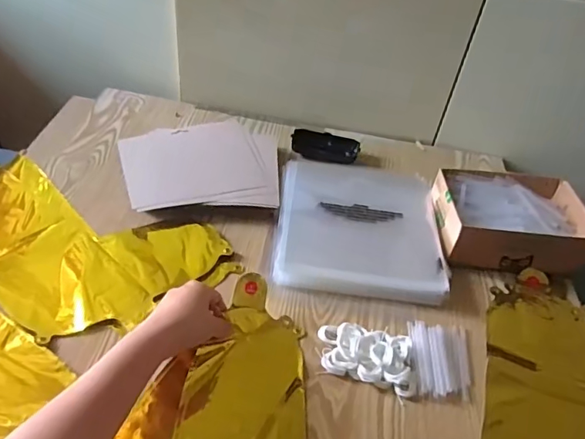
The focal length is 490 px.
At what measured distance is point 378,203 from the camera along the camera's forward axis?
0.699 m

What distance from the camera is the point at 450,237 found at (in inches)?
25.02

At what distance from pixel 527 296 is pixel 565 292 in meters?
0.053

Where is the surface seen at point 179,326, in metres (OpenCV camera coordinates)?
(-0.103, 0.097, 0.437)

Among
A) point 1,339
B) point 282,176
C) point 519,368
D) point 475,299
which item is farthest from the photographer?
point 282,176

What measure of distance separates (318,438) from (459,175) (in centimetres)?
41.6

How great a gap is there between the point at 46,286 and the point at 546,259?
2.060 feet

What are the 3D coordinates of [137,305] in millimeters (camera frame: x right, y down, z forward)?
(-179, 99, 554)

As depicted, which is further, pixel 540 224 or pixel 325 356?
pixel 540 224

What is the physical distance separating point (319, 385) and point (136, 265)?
26.5 centimetres

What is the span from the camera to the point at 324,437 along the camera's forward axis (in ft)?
1.548

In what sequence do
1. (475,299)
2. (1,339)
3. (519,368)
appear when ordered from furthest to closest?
(475,299) → (519,368) → (1,339)

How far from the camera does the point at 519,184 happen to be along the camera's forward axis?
0.697 m

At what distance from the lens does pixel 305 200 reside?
2.240ft

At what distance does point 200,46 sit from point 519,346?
2.170 feet

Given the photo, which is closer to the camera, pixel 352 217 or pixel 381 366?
pixel 381 366

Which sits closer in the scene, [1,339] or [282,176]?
[1,339]

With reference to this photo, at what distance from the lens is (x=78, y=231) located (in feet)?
2.061

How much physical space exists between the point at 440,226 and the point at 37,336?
0.509 m

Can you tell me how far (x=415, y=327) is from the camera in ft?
1.874

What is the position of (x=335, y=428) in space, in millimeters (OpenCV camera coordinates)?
(42, 205, 481)

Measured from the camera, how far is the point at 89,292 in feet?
1.821

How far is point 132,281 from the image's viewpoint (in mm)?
578
